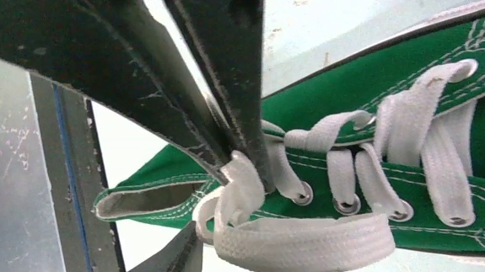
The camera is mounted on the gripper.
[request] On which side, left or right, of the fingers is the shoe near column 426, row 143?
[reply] right
